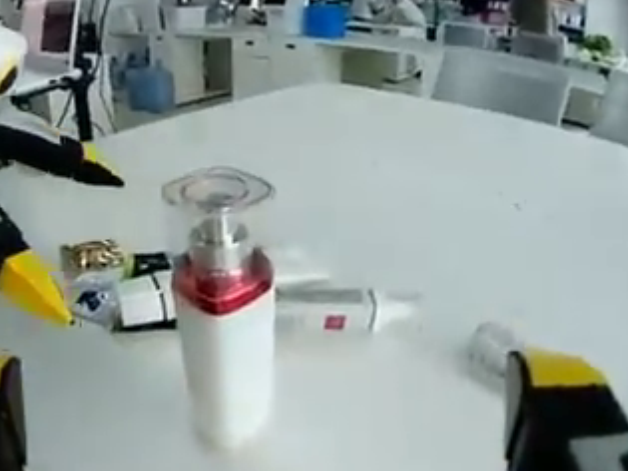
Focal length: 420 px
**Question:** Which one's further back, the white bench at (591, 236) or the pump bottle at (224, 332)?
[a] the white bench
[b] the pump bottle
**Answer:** [a]

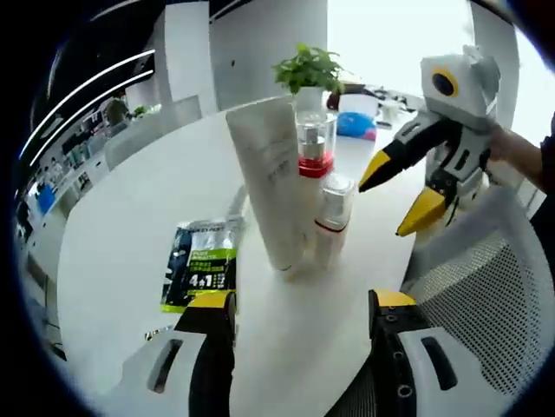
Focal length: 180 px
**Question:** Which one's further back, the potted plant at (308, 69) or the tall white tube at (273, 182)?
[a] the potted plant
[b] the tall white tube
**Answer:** [a]

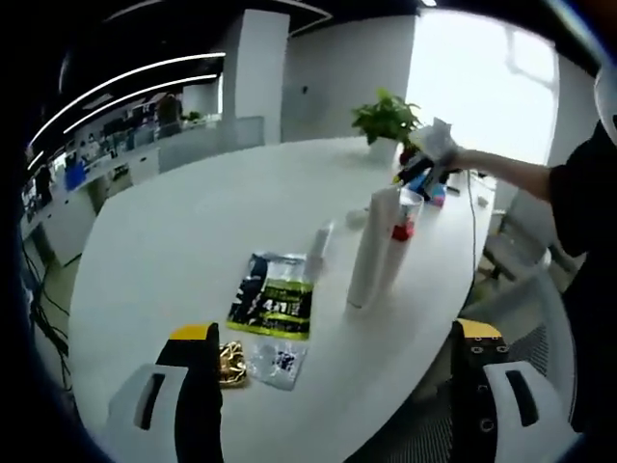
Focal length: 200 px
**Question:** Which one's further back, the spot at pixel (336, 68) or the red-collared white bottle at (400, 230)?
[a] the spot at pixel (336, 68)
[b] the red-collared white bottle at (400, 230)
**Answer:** [a]

